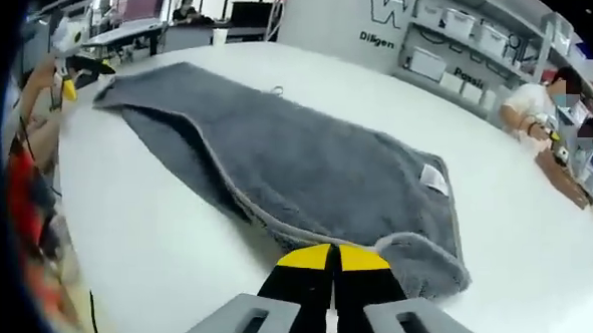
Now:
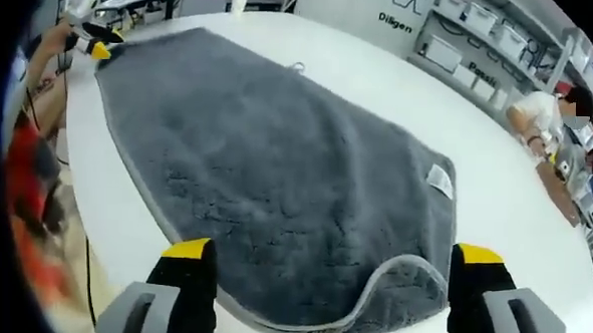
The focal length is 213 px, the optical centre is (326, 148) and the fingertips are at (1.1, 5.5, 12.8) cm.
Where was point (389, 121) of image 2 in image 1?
[373, 130]
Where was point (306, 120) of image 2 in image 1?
[290, 136]
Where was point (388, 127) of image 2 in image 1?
[373, 136]
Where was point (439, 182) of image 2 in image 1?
[433, 180]
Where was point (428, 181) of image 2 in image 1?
[422, 181]
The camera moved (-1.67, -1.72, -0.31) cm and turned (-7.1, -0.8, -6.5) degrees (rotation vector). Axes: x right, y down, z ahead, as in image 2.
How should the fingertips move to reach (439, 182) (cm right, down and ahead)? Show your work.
In image 1: (433, 180)
Lens distortion: too large to triangulate
Estimated depth: about 26.7 cm
Right of the camera: about 16.0 cm
Down from the camera: about 4.8 cm
From the fingertips = (right, down, depth) - fingertips = (16.0, 4.8, 26.7) - (1.1, 5.5, 12.8) = (14.9, -0.7, 13.9) cm
Is that point where the fingertips would close? no
